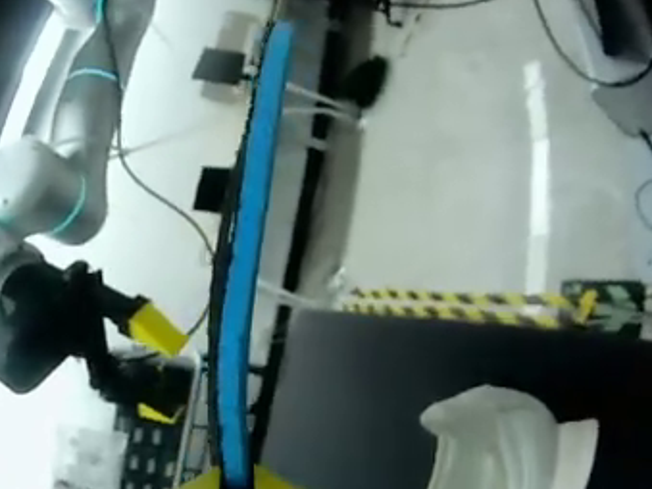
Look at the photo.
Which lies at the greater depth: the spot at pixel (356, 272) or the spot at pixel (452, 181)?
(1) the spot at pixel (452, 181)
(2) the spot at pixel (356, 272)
(2)
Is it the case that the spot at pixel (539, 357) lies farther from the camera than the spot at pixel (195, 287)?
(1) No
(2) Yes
(1)
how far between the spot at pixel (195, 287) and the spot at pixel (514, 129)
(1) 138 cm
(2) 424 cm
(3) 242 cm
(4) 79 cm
(3)
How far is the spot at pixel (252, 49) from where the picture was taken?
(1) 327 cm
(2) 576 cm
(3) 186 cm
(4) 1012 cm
(1)
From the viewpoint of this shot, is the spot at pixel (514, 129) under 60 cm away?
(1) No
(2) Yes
(1)
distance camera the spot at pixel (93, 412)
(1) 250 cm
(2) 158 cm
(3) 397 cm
(1)
